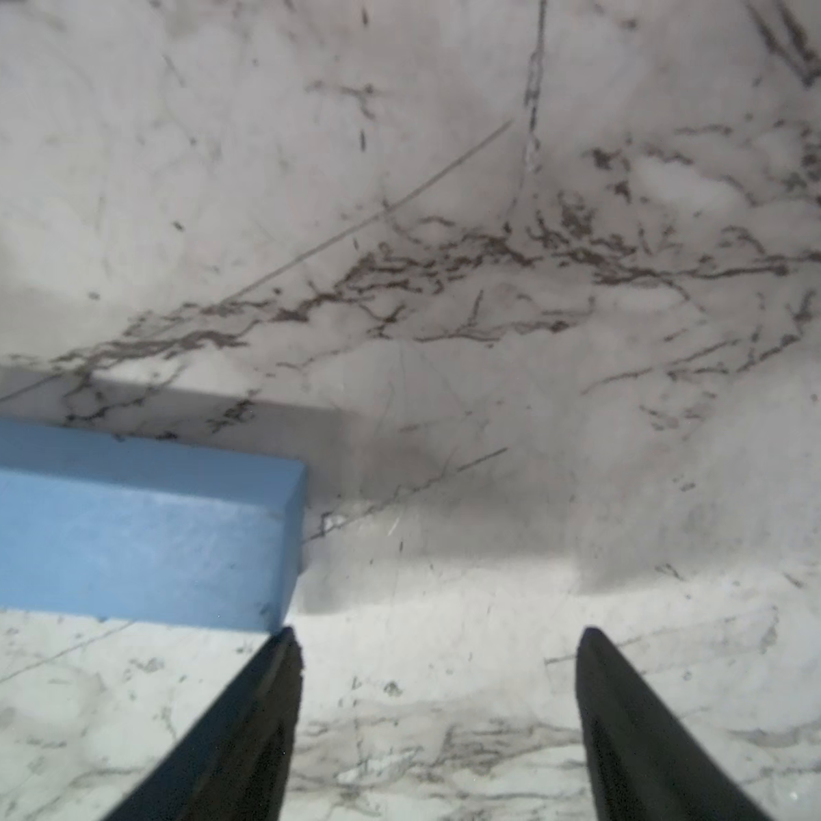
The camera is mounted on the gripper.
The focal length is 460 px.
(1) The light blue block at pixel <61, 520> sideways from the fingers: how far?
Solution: left 0.062 metres
